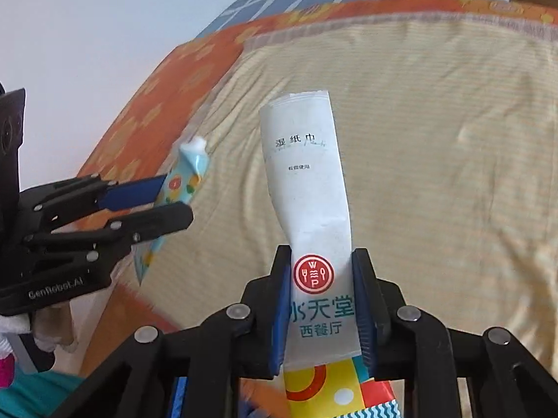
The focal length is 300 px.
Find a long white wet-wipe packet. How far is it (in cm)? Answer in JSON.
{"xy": [296, 125], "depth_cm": 15.0}
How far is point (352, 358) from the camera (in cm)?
9.6
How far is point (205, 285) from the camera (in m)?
0.287
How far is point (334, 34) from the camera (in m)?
0.458
